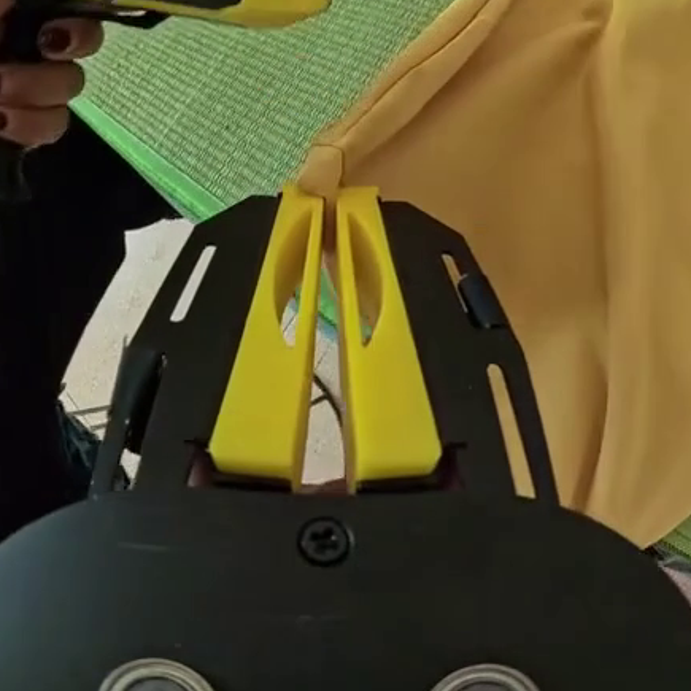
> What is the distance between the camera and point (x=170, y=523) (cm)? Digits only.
5.5
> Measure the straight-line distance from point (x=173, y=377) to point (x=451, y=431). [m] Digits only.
0.046
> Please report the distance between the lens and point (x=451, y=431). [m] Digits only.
0.072
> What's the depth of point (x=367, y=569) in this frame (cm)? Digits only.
5.3
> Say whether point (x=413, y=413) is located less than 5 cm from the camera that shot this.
No
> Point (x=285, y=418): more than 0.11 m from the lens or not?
No
